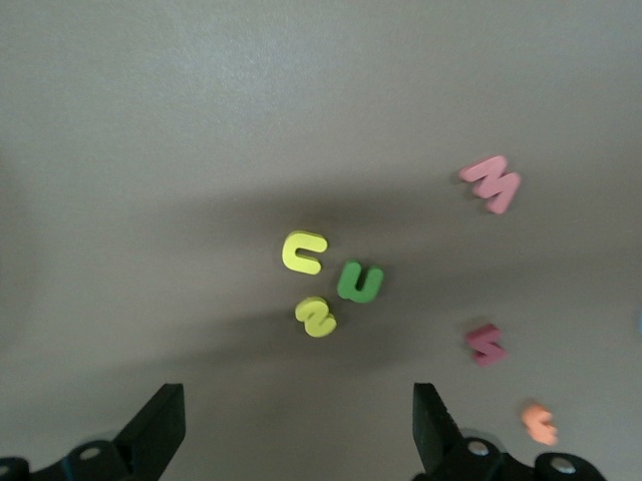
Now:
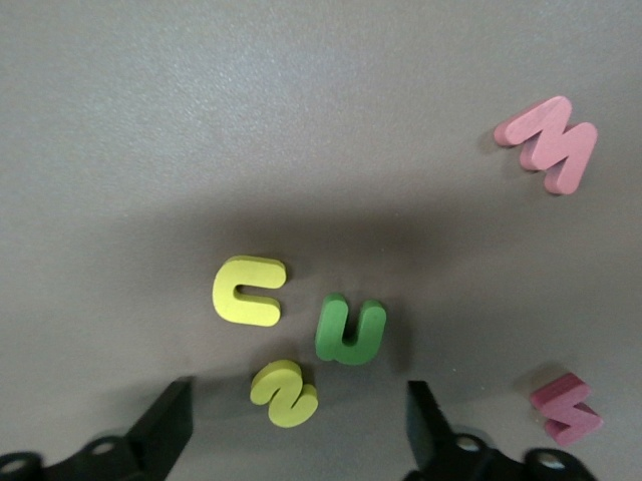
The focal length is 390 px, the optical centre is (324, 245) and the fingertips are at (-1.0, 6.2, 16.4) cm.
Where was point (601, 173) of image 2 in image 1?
[520, 203]
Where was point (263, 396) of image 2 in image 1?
[303, 316]
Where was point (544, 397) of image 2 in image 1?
[473, 336]
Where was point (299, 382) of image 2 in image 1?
[326, 309]
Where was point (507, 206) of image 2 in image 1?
[462, 217]
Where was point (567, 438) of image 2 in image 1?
[484, 362]
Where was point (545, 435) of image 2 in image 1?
[470, 360]
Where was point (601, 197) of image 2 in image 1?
[520, 217]
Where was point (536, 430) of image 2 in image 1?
[465, 356]
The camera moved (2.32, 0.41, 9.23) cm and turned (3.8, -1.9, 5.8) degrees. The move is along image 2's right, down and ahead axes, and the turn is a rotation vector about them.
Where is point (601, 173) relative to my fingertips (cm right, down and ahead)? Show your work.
In image 1: (520, 203)
Lens distortion: small
Without the rotation = (520, 203) rotated by (-3.8, 1.9, -5.8) degrees = (531, 208)
Parallax in x = 531 − 601 = -70 px
Pixels from centre = 531 − 324 = 207 px
Depth = (focal length × move right − pixels from centre × move ahead) / parallax = (390 × 2.32 − 207 × 9.23) / (-70) = (904.8 − 1910.61) / (-70) = -1005.81 / (-70) = 14.4 cm
Right of the camera = (x − centre x) × depth / focal length = (601 − 324) × 14.4 / 390 = 10.2 cm
Down from the camera = (y − centre y) × depth / focal length = (173 − 245) × 14.4 / 390 = -2.7 cm
Offset = (right, down, depth) − fingertips = (10.2, -2.7, 14.4) − (-1.0, 6.2, 16.4) = (11.2, -8.9, -2.0) cm
Would the fingertips close on that exact spot? no
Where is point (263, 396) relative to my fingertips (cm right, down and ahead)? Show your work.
In image 1: (303, 316)
Lens distortion: small
Without the rotation = (303, 316) rotated by (-3.8, 1.9, -5.8) degrees = (324, 344)
Parallax in x = 324 − 263 = 61 px
Pixels from centre = 324 − 324 = 0 px
Depth = (focal length × move right − pixels from centre × move ahead) / parallax = (390 × 2.32 − 0 × 9.23) / 61 = (904.8 − 0) / 61 = 904.8 / 61 = 14.8 cm
Right of the camera = (x − centre x) × depth / focal length = (263 − 324) × 14.8 / 390 = -2.3 cm
Down from the camera = (y − centre y) × depth / focal length = (396 − 245) × 14.8 / 390 = 5.7 cm
Offset = (right, down, depth) − fingertips = (-2.3, 5.7, 14.8) − (-1.0, 6.2, 16.4) = (-1.3, -0.5, -1.6) cm
Would the fingertips close on that exact spot? yes
